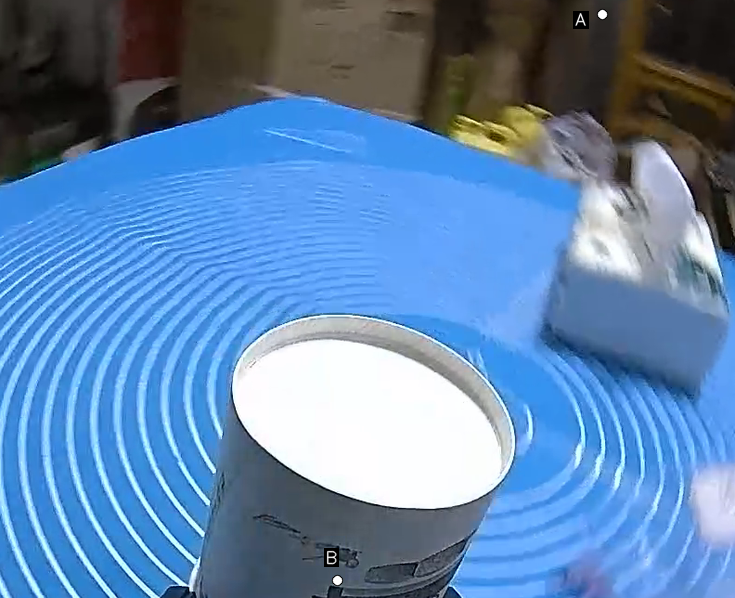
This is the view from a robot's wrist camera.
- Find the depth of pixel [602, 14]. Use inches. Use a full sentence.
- In this image, the depth of pixel [602, 14] is roughly 72.1 in.
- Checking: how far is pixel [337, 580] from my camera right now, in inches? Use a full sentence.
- In this image, the depth of pixel [337, 580] is roughly 3.7 in.
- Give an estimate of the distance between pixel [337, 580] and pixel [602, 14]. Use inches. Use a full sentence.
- The real-world distance between pixel [337, 580] and pixel [602, 14] is approximately 81.5 in.
